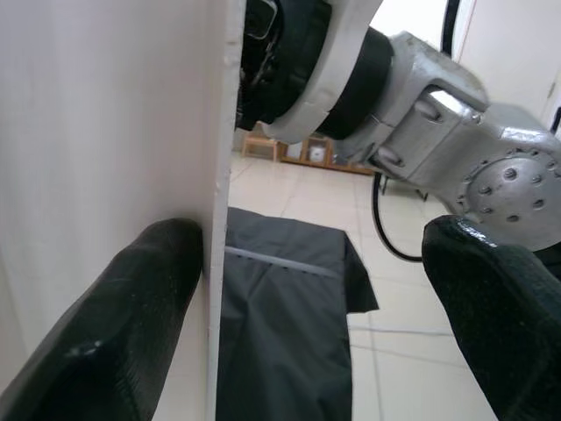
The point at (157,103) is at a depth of 0.089 metres.
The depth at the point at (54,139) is 0.095 metres.
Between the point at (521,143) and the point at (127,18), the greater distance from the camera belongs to the point at (521,143).
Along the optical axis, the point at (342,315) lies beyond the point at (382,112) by 0.225 metres.
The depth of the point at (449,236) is 0.085 metres.
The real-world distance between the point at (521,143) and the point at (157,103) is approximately 0.135 metres.
